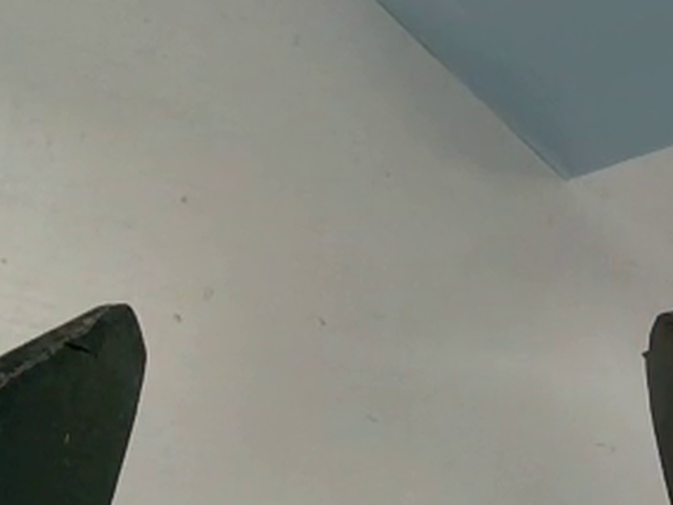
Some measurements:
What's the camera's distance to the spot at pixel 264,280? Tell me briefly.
Estimated at 462 mm.

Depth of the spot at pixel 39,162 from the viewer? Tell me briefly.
Roughly 403 mm from the viewpoint.

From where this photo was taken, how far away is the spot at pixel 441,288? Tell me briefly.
Maybe 537 mm.

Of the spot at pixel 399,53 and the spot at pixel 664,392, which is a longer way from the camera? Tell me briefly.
The spot at pixel 399,53, by depth.

